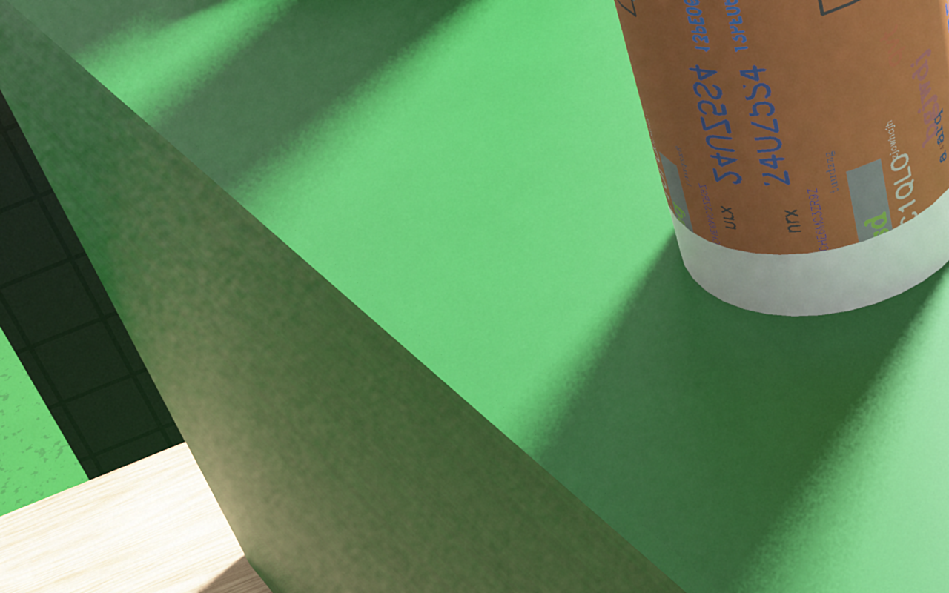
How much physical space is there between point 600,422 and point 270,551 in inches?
16.82

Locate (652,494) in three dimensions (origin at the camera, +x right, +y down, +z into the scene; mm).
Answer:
(31, 34, 305)

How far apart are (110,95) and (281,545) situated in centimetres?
26.0

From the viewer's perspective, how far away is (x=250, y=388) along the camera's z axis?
547 mm

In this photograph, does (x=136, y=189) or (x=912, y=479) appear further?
(x=136, y=189)

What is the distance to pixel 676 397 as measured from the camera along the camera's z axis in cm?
32.2

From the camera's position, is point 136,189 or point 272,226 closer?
point 272,226

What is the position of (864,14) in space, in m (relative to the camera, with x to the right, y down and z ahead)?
(0.064, -0.047, 0.291)

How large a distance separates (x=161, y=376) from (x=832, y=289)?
0.443m

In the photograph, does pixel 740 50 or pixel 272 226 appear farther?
pixel 272 226

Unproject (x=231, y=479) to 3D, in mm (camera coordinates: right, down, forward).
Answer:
(-98, 74, 711)

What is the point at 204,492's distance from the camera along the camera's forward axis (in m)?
0.874

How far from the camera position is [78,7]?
0.523 meters

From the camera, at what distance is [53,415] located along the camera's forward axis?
1305mm

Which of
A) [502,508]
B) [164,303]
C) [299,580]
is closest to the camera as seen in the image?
[502,508]

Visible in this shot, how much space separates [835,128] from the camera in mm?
303

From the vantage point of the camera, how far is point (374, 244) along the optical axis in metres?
0.386

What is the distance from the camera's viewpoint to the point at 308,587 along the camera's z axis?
2.264 ft

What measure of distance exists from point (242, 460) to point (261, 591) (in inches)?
6.84

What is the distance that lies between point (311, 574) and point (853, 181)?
395mm

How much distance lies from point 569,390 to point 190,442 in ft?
1.498

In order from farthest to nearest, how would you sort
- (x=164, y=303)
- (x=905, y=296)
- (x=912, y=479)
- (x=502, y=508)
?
(x=164, y=303)
(x=502, y=508)
(x=905, y=296)
(x=912, y=479)

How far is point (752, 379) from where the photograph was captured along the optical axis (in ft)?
1.051
